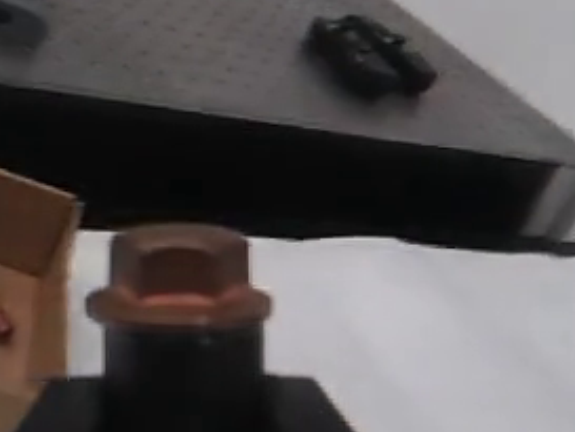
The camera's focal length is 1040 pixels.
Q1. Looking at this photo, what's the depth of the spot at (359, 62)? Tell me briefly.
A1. Maybe 30.7 inches.

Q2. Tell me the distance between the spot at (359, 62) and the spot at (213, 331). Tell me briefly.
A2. About 27.2 inches.

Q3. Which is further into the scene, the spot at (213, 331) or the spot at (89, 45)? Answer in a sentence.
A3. The spot at (89, 45), it's more distant.

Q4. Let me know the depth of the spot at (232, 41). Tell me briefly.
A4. Close to 29.5 inches.

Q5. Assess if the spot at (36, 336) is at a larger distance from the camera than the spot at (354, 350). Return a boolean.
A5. false

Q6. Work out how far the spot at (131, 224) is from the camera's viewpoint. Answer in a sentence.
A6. It's 24.0 inches away.

